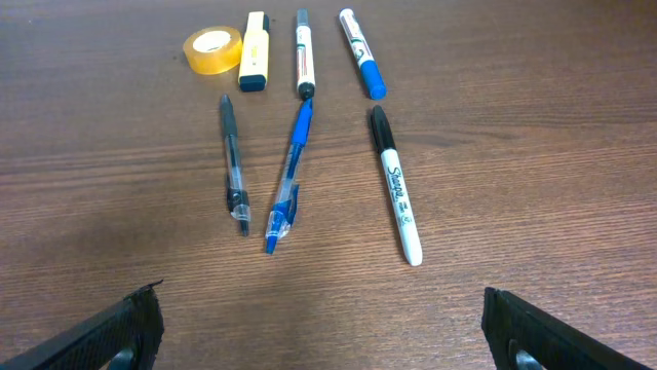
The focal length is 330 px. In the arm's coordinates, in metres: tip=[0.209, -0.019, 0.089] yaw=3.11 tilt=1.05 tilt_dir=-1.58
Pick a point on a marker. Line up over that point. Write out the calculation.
Marker: at (382, 133)
Spot straight below the gripper: (332, 360)
Gap right in the image ≈ 0.039 m
Gap up in the image ≈ 0.155 m
Image right, in the arm's axes = (cos(yaw), sin(yaw)) = (cos(3.11), sin(3.11)) = (-1.000, 0.032)
Image up, in the arm's axes = (-sin(yaw), cos(yaw)) = (-0.032, -1.000)
Move = gap right × image right + gap up × image up = 0.039 × (-1.000, 0.032) + 0.155 × (-0.032, -1.000) = (-0.044, -0.154) m
Target = tip + move = (0.209, -0.019) + (-0.044, -0.154) = (0.165, -0.173) m
Distance to move = √((-0.044)² + (-0.154)²) = 0.160 m
Lined up before moving (within 0.02 m)? 0.160 ≥ 0.02, so no
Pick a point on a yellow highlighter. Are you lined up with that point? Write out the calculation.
Yellow highlighter: at (252, 80)
Spot straight below the gripper: (332, 360)
Gap right in the image ≈ -0.071 m
Gap up in the image ≈ 0.223 m
Image right, in the arm's axes = (cos(yaw), sin(yaw)) = (cos(3.11), sin(3.11)) = (-1.000, 0.032)
Image up, in the arm's axes = (-sin(yaw), cos(yaw)) = (-0.032, -1.000)
Move = gap right × image right + gap up × image up = -0.071 × (-1.000, 0.032) + 0.223 × (-0.032, -1.000) = (0.064, -0.225) m
Target = tip + move = (0.209, -0.019) + (0.064, -0.225) = (0.273, -0.244) m
Distance to move = √(0.064² + (-0.225)²) = 0.234 m
Lined up (within 0.02 m)? 0.234 ≥ 0.02, so no
